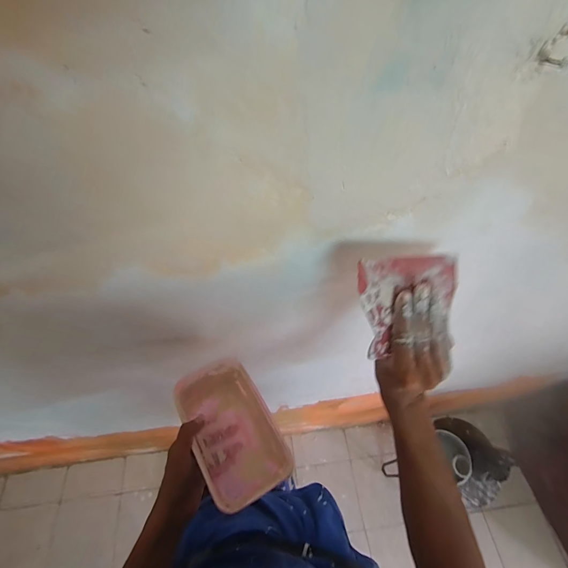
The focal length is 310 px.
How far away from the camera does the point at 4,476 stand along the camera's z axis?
5.000 feet

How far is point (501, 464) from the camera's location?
1.146 meters

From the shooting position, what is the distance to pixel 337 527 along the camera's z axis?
1.675 feet

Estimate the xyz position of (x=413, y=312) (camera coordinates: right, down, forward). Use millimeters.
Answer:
(135, 30, 323)

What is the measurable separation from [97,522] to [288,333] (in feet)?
5.619

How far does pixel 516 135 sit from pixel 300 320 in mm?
351

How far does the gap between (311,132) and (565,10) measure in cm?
16.7

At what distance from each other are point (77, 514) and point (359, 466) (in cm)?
142.9

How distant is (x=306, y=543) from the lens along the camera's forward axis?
43.1 centimetres

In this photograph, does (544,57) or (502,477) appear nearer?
(544,57)

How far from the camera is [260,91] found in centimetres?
20.8

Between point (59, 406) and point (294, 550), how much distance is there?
817 mm

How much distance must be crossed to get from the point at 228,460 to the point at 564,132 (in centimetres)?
54.0

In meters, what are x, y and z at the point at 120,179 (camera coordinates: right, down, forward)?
(-0.136, -0.087, 0.259)

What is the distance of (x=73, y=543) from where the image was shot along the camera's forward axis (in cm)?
146.6

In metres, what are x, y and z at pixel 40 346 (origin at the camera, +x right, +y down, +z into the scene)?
(-0.390, 0.100, 0.500)

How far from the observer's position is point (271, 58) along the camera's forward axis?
193mm

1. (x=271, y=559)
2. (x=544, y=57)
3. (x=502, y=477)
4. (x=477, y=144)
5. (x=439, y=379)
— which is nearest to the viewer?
(x=544, y=57)

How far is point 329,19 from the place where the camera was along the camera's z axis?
18.0 cm

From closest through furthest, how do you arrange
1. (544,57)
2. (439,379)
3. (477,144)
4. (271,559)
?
(544,57) < (477,144) < (439,379) < (271,559)

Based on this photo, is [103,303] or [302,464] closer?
[103,303]

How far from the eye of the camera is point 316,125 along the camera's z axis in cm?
23.0

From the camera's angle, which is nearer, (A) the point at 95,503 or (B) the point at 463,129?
(B) the point at 463,129
